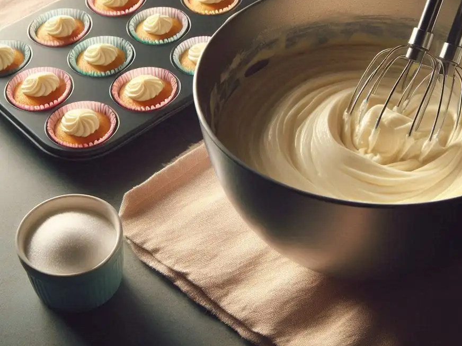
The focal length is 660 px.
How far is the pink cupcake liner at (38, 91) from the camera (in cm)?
86.5
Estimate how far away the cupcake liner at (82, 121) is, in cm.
82.0
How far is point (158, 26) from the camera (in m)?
0.984
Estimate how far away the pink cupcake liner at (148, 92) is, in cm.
88.8
